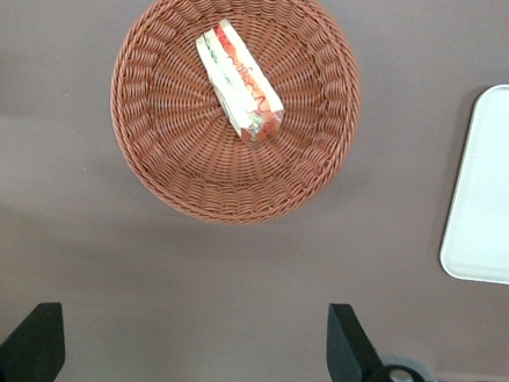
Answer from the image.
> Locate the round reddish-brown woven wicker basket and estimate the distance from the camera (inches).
[160, 137], 22.9 in
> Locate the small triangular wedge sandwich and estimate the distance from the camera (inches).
[239, 81], 18.8 in
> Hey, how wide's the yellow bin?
Yellow bin not visible
